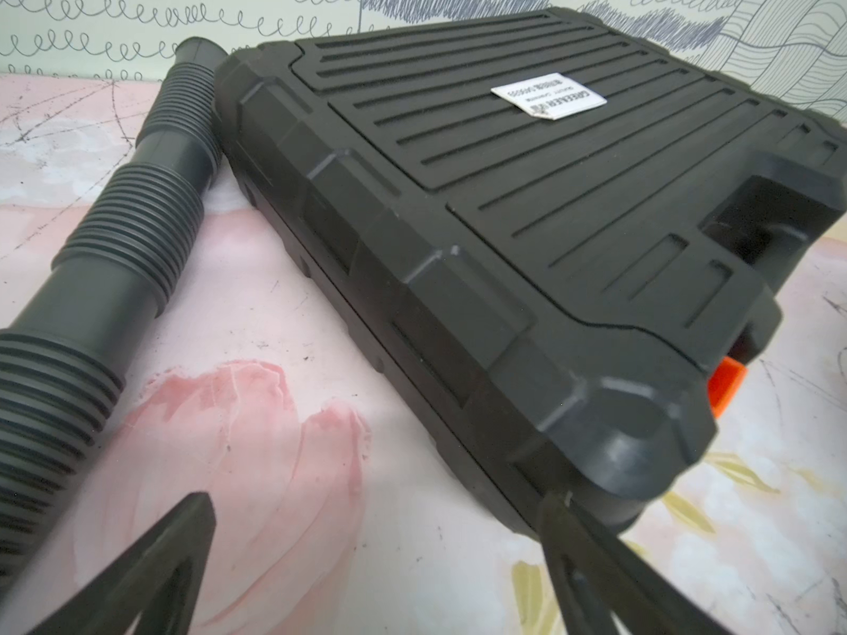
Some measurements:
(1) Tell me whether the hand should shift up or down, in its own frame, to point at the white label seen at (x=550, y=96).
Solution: up
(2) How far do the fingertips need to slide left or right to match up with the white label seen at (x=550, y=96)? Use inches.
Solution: 4.2in to the right
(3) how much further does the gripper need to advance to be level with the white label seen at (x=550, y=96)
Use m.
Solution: 0.186m
